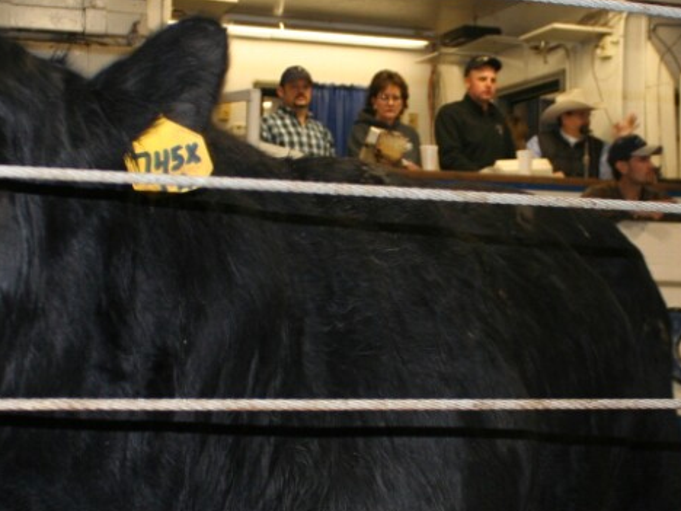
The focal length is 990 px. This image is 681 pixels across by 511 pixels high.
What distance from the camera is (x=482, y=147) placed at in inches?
328

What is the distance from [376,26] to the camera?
1176 centimetres

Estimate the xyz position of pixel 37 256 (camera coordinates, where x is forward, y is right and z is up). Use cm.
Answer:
(164, -51, 0)

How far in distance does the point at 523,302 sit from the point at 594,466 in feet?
1.75

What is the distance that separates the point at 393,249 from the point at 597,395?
93cm

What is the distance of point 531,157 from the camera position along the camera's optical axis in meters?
7.72

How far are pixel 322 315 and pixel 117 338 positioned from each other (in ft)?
1.54

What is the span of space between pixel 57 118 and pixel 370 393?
0.80 meters

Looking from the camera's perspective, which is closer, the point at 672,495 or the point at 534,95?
the point at 672,495

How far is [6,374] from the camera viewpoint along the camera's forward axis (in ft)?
5.32

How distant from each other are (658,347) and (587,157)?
5.19m

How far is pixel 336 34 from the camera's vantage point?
11623 mm

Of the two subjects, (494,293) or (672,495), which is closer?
(494,293)

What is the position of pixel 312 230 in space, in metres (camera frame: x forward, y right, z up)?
(2.20, -0.06, 0.05)

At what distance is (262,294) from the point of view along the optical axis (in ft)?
6.37

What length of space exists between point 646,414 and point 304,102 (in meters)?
4.31

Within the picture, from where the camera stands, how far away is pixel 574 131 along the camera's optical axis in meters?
8.41

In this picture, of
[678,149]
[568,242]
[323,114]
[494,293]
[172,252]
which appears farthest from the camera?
[323,114]

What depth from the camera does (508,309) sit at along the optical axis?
8.41ft

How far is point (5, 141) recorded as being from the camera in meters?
1.60

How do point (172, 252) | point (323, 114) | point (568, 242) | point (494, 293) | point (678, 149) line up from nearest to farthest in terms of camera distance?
point (172, 252), point (494, 293), point (568, 242), point (678, 149), point (323, 114)

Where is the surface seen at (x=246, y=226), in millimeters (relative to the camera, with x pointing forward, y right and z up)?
(1995, -189, 58)
